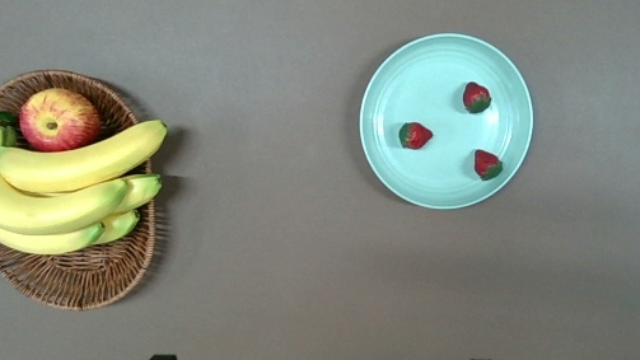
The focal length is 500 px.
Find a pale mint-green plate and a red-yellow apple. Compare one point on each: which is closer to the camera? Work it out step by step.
Pale mint-green plate: pixel (417, 87), depth ~ 57.3 cm
Red-yellow apple: pixel (59, 120), depth ~ 51.1 cm
Depths: 51.1 < 57.3
Closer: red-yellow apple
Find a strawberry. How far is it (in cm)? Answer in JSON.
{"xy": [415, 135], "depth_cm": 55.7}
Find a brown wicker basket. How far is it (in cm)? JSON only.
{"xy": [92, 277], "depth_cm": 59.9}
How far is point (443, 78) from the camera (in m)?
0.572
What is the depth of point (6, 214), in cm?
49.2
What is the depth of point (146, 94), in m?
0.579
